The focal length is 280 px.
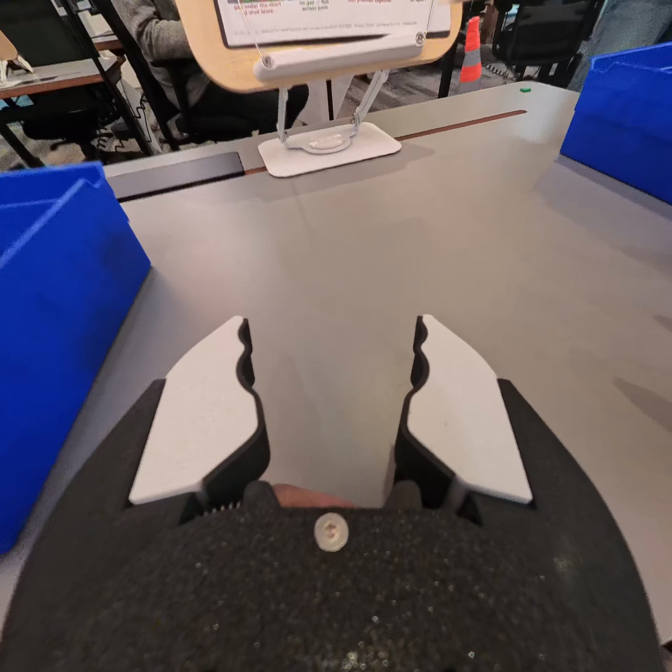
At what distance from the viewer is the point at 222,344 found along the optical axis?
0.103 meters

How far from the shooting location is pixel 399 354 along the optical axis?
22.5 cm

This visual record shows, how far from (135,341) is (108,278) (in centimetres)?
6.0

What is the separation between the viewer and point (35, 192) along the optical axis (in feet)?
0.862

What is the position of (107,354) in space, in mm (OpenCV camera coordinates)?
(-201, 16, 248)

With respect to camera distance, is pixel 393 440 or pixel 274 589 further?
pixel 393 440

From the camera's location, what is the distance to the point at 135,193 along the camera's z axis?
443 millimetres

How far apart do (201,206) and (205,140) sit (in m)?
1.466

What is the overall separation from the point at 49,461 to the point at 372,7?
1.800ft

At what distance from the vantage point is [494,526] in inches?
2.10

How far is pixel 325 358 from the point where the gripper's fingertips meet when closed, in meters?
0.090

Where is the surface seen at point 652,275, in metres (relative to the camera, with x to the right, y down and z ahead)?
(0.286, -0.054, 0.254)

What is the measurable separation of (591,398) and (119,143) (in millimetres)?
2930

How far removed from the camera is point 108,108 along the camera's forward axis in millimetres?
1791

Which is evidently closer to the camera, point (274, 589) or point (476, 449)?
point (274, 589)

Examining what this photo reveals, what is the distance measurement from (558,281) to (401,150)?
0.344m

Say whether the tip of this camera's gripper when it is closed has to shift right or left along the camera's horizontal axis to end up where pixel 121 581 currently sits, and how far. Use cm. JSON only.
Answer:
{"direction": "left", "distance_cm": 3.2}

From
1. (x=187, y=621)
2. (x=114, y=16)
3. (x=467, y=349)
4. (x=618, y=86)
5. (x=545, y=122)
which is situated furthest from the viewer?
(x=114, y=16)

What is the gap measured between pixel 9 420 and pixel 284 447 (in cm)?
15.9

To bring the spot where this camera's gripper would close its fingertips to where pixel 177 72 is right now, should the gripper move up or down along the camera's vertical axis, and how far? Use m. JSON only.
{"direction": "up", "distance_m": 1.125}

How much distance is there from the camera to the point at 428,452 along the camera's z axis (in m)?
0.066

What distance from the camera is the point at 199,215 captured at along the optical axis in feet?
1.269

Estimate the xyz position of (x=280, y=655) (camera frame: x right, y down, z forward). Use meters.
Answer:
(-0.007, 0.042, 0.037)

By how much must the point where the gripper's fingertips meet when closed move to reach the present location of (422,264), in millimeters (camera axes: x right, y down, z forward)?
(90, -64, 145)

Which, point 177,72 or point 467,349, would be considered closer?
point 467,349

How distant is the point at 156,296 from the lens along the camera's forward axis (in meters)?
0.292

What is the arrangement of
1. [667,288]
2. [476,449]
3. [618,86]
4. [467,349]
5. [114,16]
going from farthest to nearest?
[114,16]
[618,86]
[667,288]
[467,349]
[476,449]
